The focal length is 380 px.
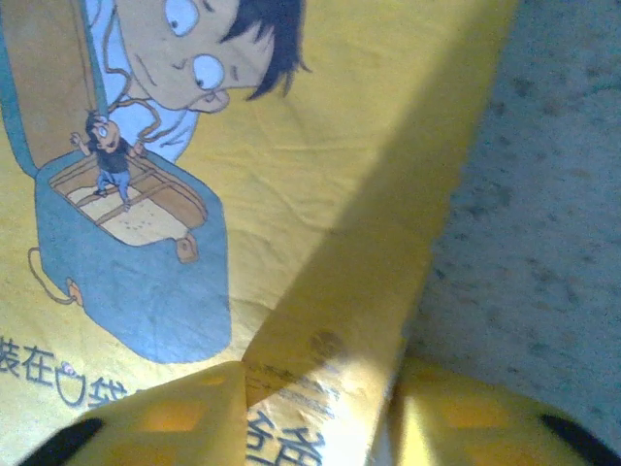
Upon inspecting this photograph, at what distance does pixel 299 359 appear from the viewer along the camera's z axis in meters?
0.088

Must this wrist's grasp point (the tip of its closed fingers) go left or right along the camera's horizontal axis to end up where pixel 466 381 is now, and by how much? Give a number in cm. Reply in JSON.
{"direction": "right", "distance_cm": 2.9}

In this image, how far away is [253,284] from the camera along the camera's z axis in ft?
0.291

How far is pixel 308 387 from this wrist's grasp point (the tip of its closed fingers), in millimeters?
6

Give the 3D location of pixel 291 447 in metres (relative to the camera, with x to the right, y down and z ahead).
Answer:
(-0.005, 0.051, 0.091)

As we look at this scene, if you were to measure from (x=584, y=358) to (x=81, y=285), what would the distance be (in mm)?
123

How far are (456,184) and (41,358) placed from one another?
13.0 centimetres

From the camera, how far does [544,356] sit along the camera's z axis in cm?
7.4

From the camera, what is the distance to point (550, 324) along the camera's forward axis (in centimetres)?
7.2

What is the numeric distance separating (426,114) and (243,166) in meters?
0.039

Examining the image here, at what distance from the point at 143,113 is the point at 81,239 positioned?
0.041 m

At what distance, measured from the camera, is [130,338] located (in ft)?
0.346

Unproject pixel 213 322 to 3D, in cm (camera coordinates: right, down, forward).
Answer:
(-2.5, 2.1, 9.5)

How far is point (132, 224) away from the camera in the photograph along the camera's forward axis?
9.5cm

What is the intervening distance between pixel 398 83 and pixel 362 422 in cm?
7.2

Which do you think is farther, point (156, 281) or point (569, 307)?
point (156, 281)

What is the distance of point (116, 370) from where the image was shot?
0.109 m

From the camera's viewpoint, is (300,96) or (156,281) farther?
(156,281)

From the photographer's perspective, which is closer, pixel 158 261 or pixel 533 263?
pixel 533 263

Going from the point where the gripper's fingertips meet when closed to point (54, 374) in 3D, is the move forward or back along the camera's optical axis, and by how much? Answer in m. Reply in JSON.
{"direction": "forward", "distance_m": 0.024}

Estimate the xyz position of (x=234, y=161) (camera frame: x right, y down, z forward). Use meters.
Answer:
(-0.017, -0.017, 0.083)

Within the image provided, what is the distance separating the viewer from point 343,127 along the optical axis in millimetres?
74

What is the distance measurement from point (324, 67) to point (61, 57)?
0.066 meters

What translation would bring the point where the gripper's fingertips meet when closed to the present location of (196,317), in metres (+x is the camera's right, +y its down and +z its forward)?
(-0.031, -0.014, 0.003)

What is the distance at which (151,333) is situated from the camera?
102 mm
